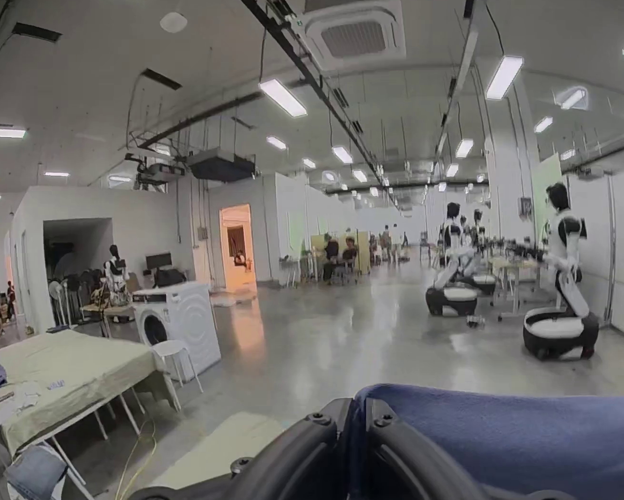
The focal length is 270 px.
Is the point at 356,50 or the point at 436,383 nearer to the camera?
the point at 436,383

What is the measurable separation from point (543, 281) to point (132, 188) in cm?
944.1

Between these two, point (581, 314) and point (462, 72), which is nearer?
point (581, 314)

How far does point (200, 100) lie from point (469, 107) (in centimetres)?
663.5

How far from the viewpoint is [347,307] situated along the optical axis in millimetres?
4462

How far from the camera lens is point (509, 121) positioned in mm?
4398

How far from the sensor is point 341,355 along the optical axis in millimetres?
2565

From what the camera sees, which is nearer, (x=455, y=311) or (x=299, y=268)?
(x=455, y=311)

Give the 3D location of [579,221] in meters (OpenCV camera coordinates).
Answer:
(2.056, -0.317, 1.407)

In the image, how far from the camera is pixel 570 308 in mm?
1596

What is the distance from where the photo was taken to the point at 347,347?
2720 mm

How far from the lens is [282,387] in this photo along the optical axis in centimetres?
199.5

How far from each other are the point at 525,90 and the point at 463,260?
5600 mm

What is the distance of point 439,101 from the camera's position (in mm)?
6298

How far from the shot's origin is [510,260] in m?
2.855

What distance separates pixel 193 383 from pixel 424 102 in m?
8.048

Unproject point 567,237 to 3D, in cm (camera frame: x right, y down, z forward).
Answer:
(196.4, -17.9, 147.1)
